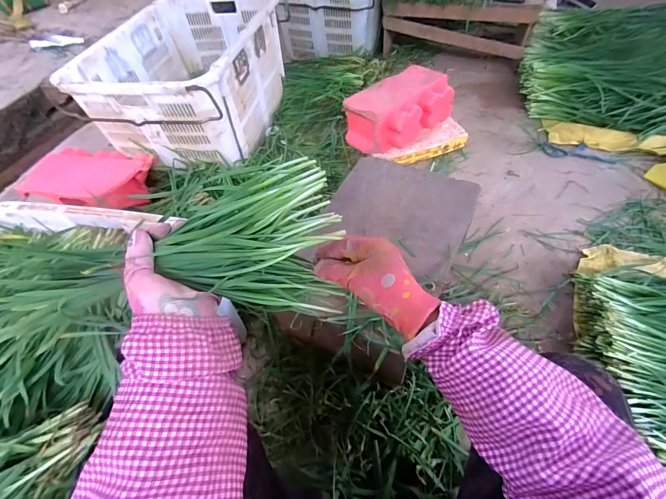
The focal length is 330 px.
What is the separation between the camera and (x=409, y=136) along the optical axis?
104.1 cm

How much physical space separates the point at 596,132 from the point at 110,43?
5.188ft

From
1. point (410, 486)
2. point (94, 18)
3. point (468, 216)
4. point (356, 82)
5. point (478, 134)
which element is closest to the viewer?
point (410, 486)

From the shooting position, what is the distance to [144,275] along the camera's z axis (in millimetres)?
305

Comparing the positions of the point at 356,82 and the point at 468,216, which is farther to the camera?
the point at 356,82

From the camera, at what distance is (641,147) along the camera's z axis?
1.02 meters

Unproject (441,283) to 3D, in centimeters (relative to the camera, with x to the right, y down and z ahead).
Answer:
(19.7, 6.2, 59.1)

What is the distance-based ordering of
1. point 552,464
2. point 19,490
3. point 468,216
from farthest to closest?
point 468,216 > point 19,490 > point 552,464

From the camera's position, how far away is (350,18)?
1284 millimetres

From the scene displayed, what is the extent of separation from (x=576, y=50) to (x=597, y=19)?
191mm

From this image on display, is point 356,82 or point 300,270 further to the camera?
point 356,82

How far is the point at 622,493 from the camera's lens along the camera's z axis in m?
0.24

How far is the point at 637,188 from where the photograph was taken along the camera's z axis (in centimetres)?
95.3

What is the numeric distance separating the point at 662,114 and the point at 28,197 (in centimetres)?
199.4

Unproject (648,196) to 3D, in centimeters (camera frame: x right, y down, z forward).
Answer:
(90.6, -15.1, 93.1)

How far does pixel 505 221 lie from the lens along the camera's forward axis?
91.2 centimetres

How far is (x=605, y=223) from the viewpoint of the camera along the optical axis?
896mm

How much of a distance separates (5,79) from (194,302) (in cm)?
203.3

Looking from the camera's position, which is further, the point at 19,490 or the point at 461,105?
the point at 461,105

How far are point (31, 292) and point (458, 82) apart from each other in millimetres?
1515

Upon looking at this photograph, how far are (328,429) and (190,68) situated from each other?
137.5cm

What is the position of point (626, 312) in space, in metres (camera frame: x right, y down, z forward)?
(0.591, 0.127, 0.653)

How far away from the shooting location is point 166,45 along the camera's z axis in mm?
1213
